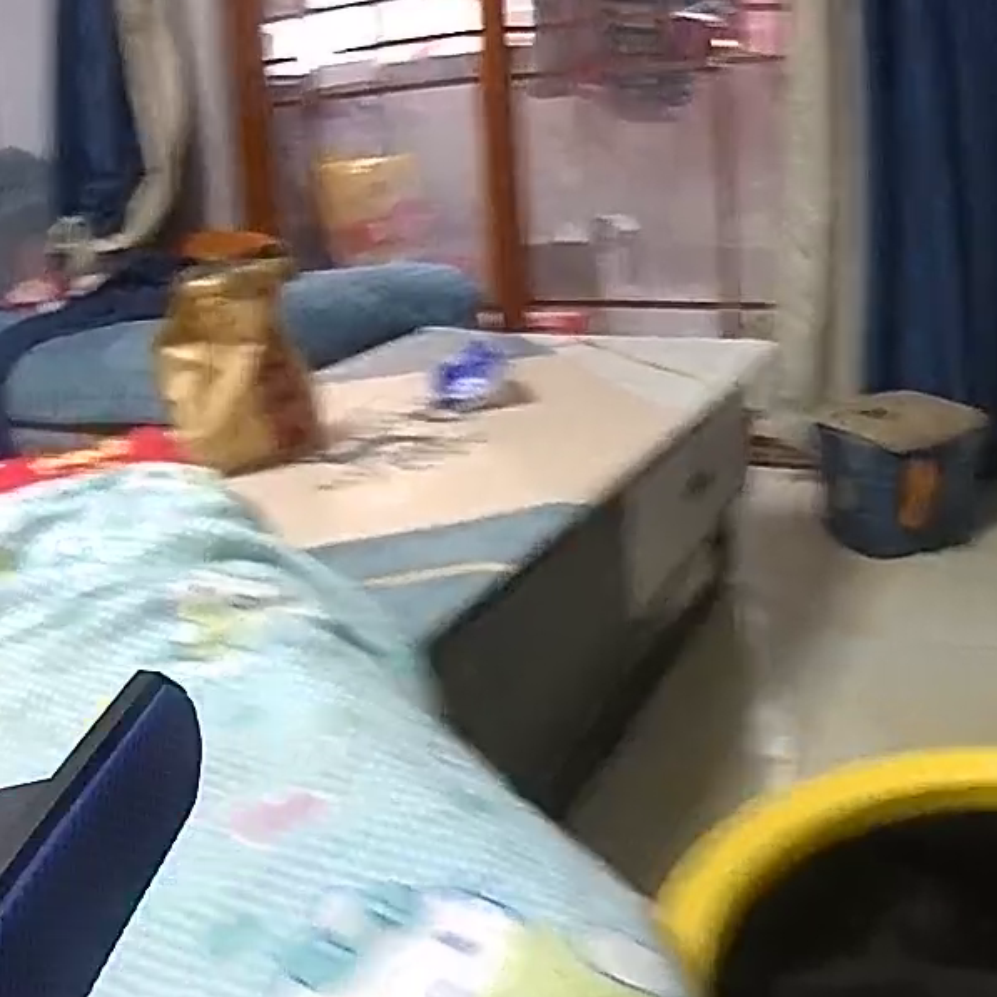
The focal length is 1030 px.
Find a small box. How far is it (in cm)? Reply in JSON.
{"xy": [899, 471], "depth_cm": 183.0}
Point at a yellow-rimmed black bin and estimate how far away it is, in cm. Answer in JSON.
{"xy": [874, 797], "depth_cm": 43.9}
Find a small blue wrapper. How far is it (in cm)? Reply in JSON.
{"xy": [473, 379], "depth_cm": 145.3}
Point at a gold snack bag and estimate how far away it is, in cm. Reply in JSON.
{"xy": [234, 363], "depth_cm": 119.2}
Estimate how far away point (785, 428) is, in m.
2.254
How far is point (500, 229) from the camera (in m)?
2.708
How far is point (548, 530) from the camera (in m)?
1.017
